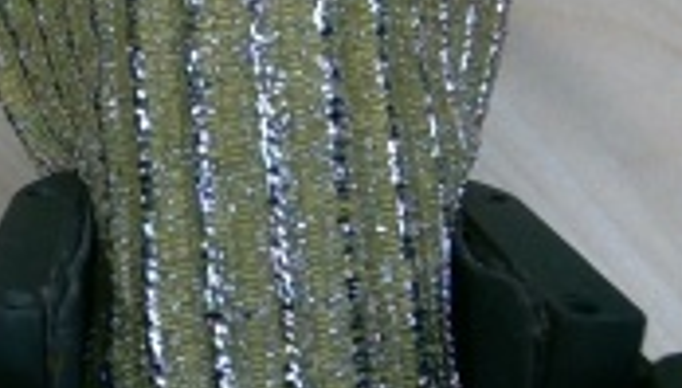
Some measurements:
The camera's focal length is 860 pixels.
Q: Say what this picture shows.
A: A piece of yellowish-green fabric with shiny silvery stripes sits between two dark gripper fingers above a pale surface.
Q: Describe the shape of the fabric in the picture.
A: It is gathered into a narrower band between the two dark fingers and flares out wider toward the top.
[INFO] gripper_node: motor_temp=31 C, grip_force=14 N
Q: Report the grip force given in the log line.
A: 14 N
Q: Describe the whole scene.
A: A close-up view shows olive-yellow fabric with glittery silver and dark stripes running roughly from top to bottom. A black gripper finger is on each side of it, near the lower part of the picture. Behind them is a pale, light-coloured surface.
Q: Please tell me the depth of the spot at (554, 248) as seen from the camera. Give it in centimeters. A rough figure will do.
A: 9 cm
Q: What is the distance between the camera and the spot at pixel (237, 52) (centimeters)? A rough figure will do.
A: 8 cm
